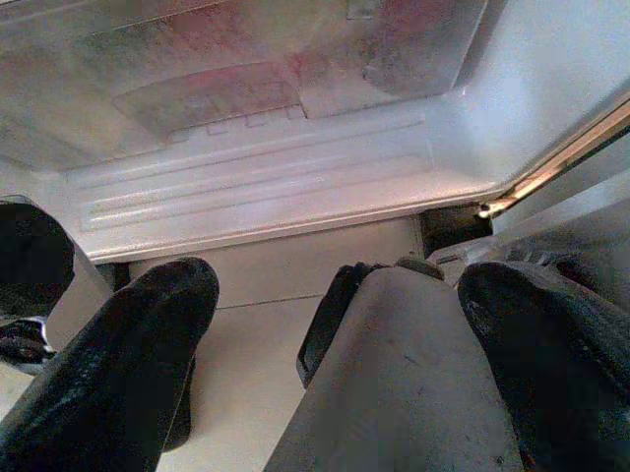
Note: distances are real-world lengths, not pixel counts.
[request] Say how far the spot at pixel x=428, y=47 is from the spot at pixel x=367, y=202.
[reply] 6.2 inches
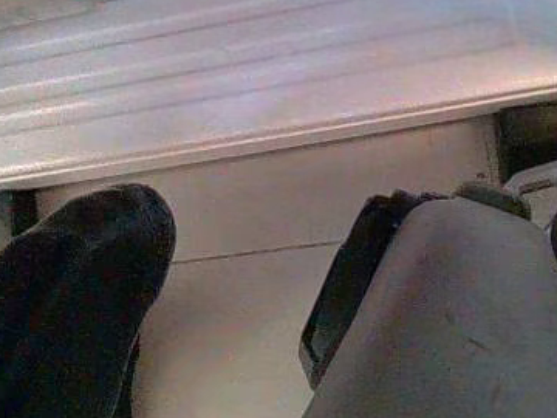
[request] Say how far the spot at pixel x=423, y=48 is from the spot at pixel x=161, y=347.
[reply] 13.9 inches
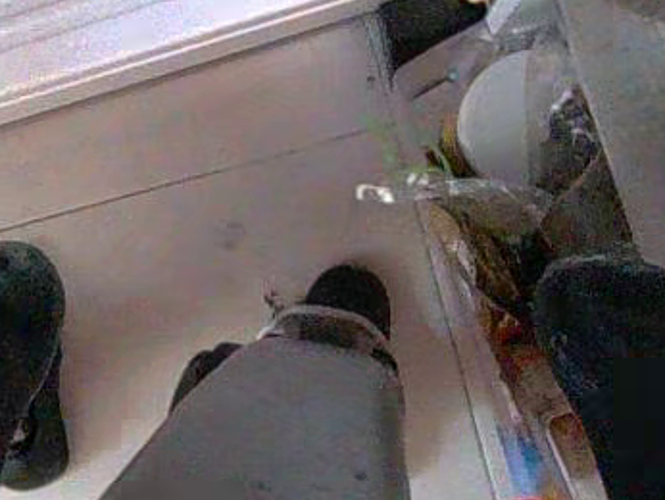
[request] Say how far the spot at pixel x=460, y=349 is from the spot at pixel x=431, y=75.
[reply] 8.3 inches
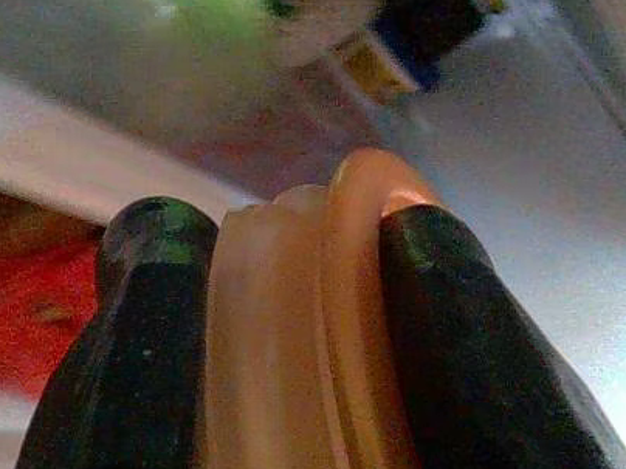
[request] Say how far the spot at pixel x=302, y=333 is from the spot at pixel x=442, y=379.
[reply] 0.7 inches
